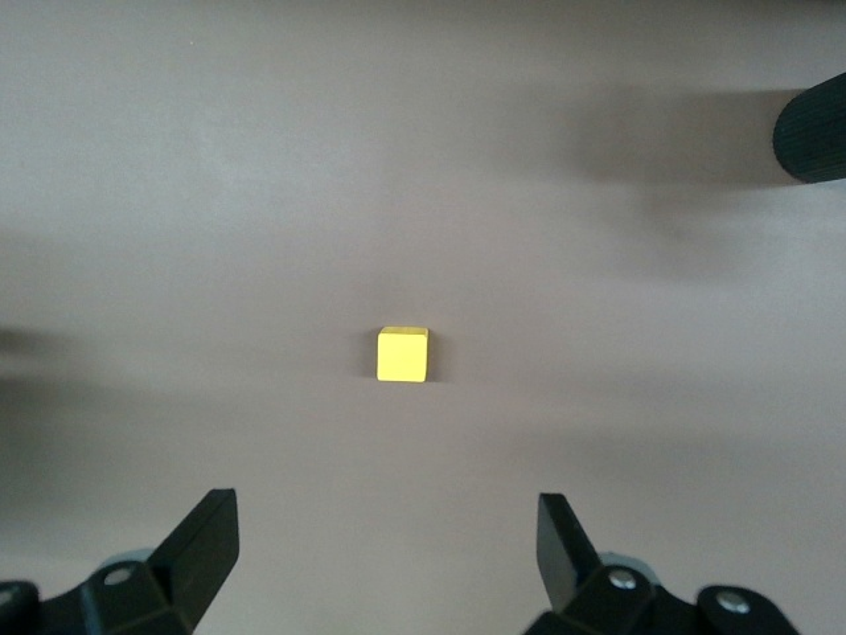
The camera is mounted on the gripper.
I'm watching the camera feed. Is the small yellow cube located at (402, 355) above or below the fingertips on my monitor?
Above
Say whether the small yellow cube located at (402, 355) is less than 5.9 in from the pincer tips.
No
